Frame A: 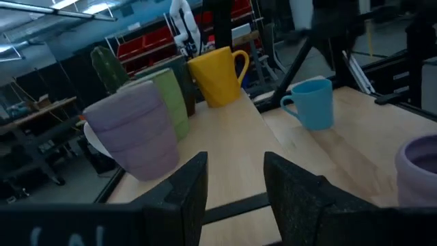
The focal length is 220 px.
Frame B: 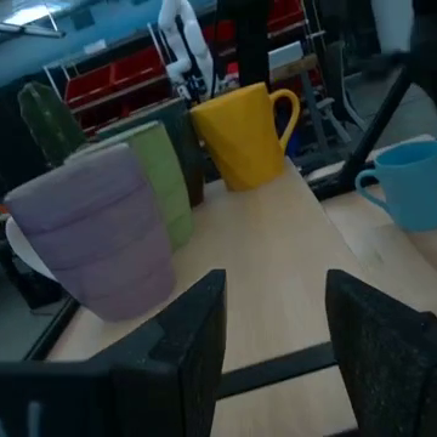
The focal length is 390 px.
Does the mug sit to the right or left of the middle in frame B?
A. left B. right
B
